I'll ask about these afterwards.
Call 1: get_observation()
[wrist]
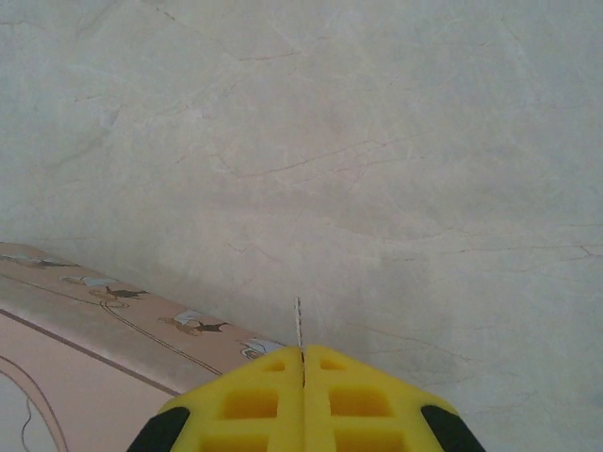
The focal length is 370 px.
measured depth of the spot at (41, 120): 24.4 cm
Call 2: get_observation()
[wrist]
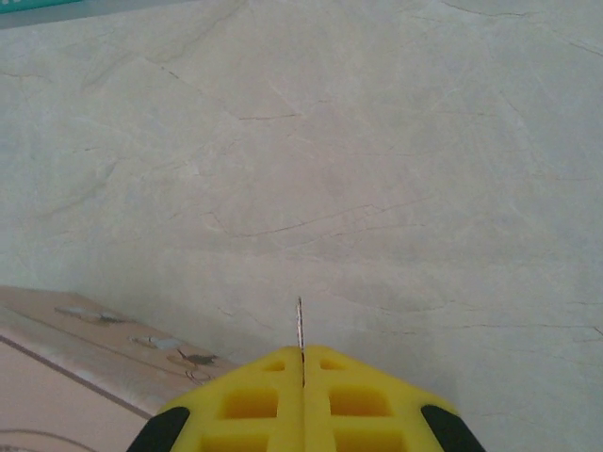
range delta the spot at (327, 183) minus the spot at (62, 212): -3.8 cm
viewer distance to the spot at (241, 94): 21.6 cm
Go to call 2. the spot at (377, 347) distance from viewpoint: 16.4 cm
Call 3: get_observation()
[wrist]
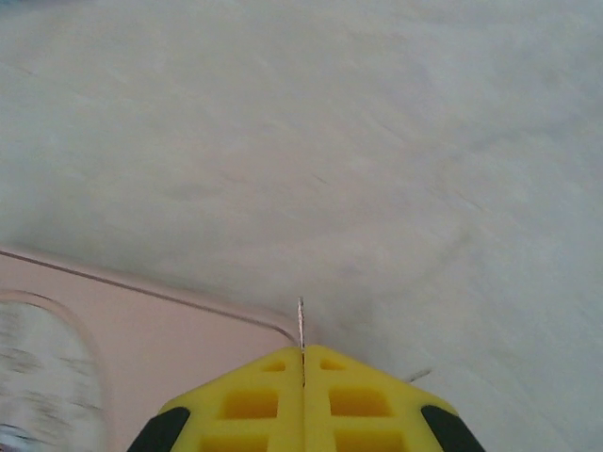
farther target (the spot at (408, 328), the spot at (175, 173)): the spot at (175, 173)
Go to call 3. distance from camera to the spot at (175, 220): 24.8 cm
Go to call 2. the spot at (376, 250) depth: 17.5 cm
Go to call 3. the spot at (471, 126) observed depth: 23.5 cm
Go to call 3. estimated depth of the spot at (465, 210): 22.5 cm
